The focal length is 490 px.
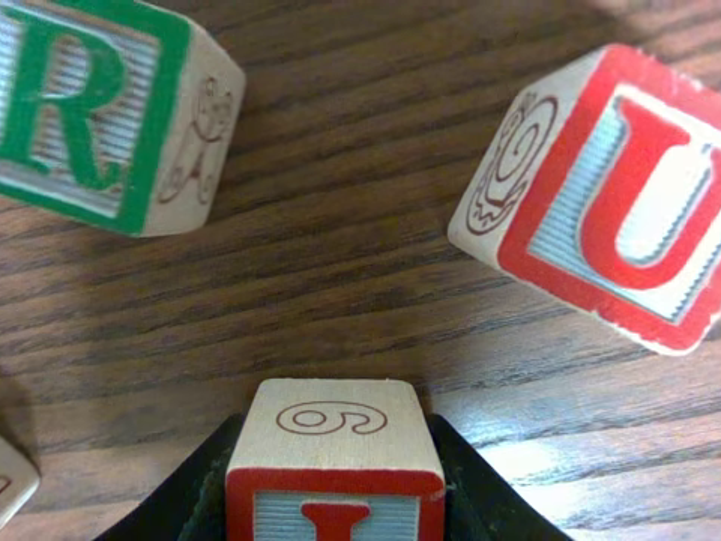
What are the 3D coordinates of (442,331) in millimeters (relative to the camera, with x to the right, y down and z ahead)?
(16, 12, 95)

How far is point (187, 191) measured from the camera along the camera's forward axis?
2.85 inches

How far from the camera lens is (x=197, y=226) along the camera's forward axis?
85 millimetres

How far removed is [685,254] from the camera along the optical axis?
0.207 ft

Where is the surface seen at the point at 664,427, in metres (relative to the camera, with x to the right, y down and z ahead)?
(0.060, 0.031, 0.100)

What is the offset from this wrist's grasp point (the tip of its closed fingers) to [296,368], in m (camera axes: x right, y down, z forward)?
(-0.006, -0.014, 0.000)

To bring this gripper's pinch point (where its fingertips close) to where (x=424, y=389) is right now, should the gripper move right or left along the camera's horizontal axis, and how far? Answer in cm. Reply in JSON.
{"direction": "right", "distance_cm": 1.9}

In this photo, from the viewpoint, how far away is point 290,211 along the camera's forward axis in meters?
0.090

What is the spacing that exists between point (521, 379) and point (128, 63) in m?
0.085

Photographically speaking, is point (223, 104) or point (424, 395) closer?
point (223, 104)

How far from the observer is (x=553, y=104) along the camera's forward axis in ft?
0.215

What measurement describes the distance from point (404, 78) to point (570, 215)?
4.1cm

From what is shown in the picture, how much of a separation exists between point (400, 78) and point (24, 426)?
0.332 feet

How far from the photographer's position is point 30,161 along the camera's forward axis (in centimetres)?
5.8

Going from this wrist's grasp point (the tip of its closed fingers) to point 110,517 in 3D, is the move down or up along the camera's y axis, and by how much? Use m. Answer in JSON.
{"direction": "down", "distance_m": 0.019}

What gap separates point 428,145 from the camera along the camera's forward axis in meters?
0.089

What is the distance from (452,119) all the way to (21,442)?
107 mm

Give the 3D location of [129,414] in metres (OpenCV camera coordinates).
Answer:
(-0.047, 0.029, 0.096)

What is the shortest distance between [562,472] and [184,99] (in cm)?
9.8

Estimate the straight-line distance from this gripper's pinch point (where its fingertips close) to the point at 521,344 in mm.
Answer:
43

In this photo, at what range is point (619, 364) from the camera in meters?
0.098

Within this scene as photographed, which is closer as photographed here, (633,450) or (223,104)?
(223,104)

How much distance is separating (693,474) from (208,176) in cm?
11.1

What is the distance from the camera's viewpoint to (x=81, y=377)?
94mm

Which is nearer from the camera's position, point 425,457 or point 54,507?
point 425,457
